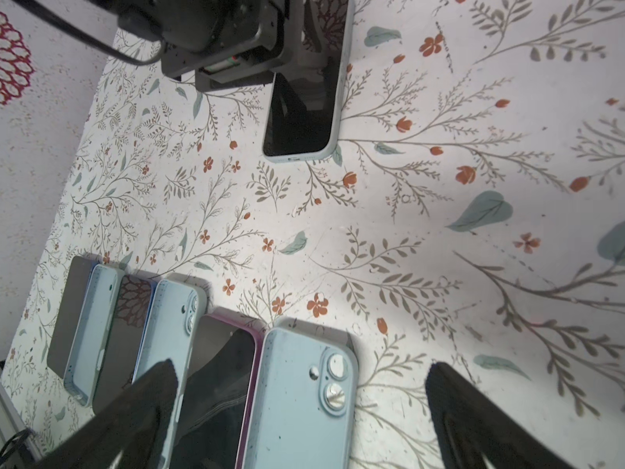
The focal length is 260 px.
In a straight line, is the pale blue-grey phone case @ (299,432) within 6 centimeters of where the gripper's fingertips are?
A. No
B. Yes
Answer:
A
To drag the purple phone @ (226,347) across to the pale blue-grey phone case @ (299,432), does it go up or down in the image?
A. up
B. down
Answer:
B
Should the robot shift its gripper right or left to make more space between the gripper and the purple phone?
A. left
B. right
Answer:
B
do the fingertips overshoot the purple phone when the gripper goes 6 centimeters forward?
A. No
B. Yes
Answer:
A
